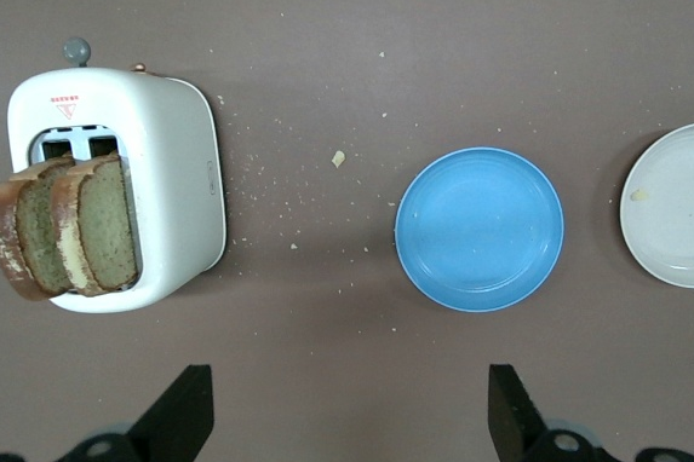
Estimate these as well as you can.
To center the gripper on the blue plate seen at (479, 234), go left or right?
From what I can see, right.
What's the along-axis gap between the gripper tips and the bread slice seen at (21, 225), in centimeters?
18.6 centimeters from the fingertips.
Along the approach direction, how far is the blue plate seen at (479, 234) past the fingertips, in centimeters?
41.2 centimeters or so.
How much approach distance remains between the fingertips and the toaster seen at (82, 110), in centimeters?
Something like 24.9 centimeters.
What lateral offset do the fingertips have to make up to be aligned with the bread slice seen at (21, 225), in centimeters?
That's 26.0 centimeters to the left.
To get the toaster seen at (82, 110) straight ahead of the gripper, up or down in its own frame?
It's up.
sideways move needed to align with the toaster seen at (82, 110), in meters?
Close to 0.248 meters to the left.
